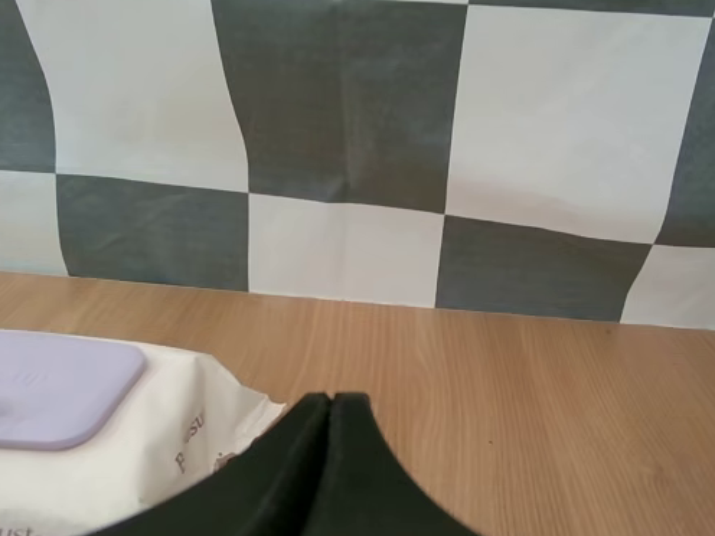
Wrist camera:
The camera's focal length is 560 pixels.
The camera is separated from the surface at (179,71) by 0.389 meters.
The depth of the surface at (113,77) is 0.406 meters.
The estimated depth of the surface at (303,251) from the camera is 0.459 meters.
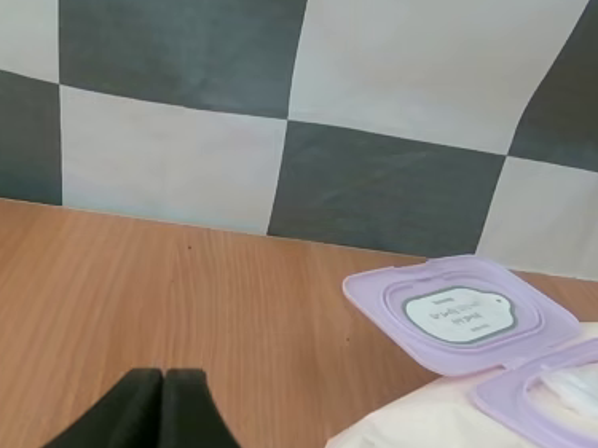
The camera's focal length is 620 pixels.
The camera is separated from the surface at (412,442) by 0.221 meters.
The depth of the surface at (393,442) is 0.222 meters.
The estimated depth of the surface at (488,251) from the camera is 0.476 meters.
